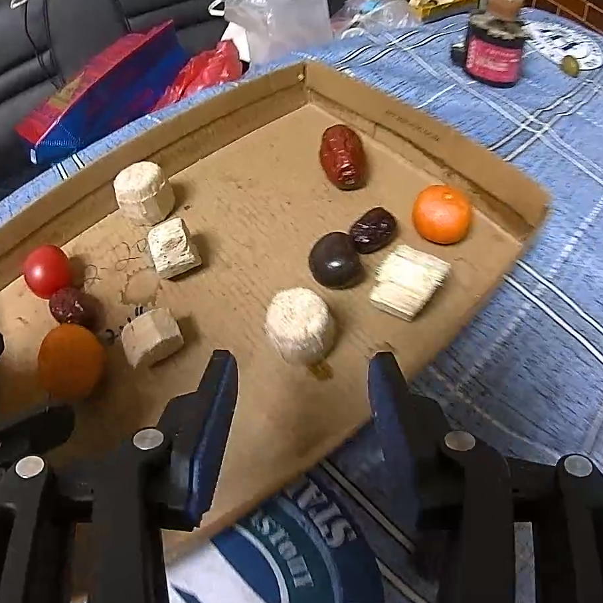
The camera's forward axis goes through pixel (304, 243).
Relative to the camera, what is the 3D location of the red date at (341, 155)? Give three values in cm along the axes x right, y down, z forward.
(2.4, -5.8, 23.0)
